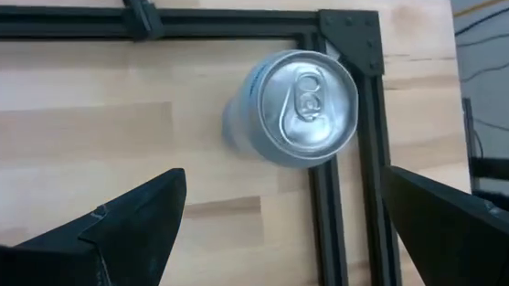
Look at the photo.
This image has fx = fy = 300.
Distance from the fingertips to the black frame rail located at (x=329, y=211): 0.17 m.
